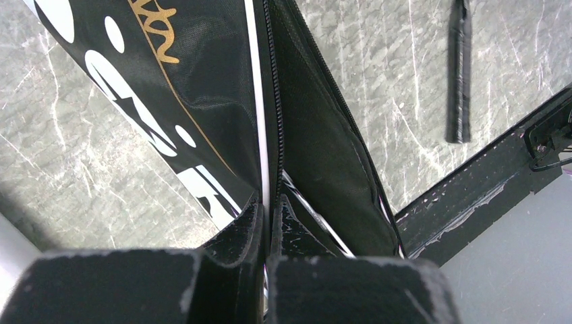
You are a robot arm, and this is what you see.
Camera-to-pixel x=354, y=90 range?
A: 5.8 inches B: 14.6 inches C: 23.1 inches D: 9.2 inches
B
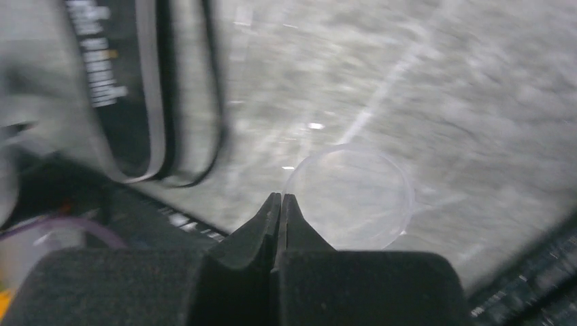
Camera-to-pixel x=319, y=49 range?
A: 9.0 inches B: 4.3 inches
A
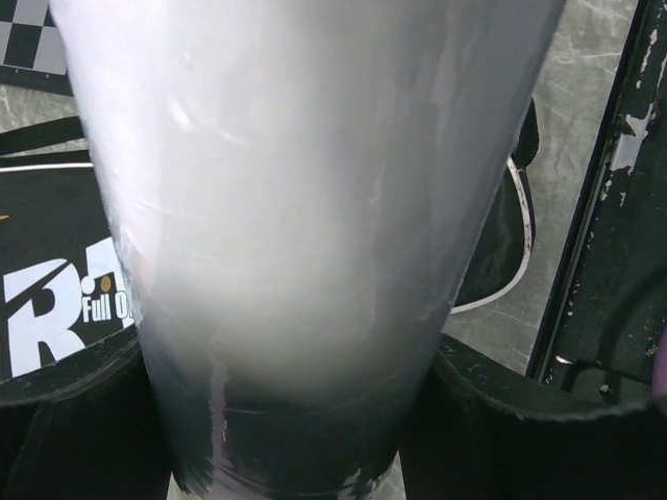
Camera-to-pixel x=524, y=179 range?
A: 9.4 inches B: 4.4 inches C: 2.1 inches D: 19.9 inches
A
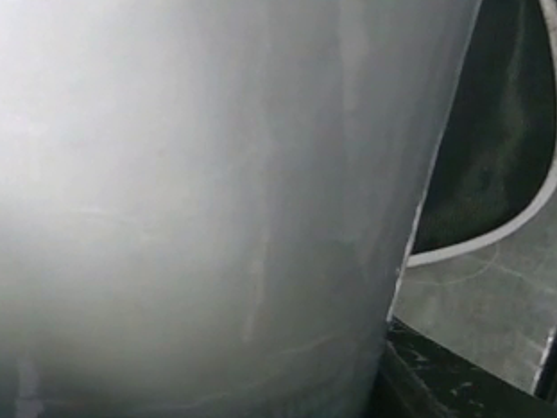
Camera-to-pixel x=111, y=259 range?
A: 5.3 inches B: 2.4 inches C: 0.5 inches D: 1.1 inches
B
